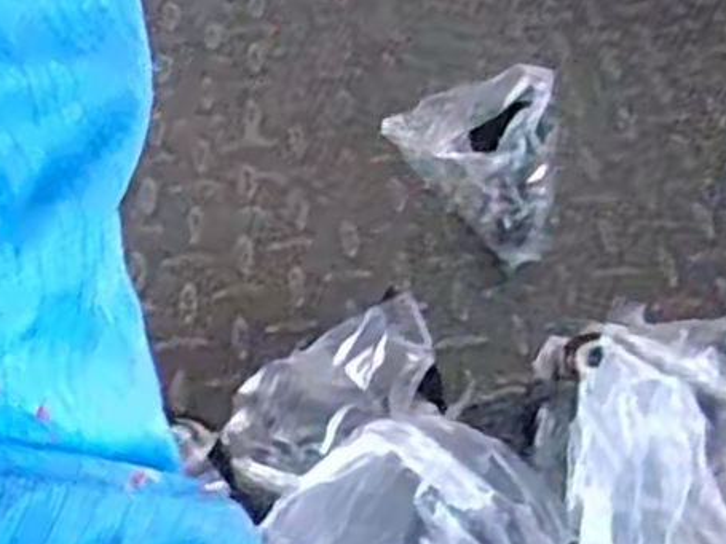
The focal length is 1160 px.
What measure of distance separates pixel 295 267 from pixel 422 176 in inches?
3.59

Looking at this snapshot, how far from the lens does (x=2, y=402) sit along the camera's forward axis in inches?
8.33

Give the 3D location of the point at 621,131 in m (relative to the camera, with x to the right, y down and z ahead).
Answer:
(0.162, -0.088, 0.725)

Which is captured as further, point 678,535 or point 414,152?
point 414,152

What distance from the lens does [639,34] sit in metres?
0.802

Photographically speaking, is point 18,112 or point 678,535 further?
point 678,535

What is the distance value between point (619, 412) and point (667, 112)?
0.374 metres

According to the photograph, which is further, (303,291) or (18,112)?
(303,291)

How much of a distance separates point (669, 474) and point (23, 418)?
0.857ft

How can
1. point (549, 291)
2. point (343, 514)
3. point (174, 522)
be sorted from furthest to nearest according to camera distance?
1. point (549, 291)
2. point (343, 514)
3. point (174, 522)

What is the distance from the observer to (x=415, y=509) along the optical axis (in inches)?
15.66

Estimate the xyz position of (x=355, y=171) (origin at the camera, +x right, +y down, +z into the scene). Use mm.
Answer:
(-5, -62, 710)

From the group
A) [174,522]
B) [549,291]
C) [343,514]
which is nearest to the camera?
[174,522]

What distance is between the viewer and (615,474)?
15.84 inches

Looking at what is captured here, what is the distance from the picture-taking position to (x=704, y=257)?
2.185 ft

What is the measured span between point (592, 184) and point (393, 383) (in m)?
0.239

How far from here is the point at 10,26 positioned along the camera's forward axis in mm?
231

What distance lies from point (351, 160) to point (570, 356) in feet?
0.836

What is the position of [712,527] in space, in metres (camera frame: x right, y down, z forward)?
(0.121, 0.089, 0.400)

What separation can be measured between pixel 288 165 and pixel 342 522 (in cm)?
37.5

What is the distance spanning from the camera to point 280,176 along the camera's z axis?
731 mm

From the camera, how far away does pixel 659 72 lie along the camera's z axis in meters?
0.774

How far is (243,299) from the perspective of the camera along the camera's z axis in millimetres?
669
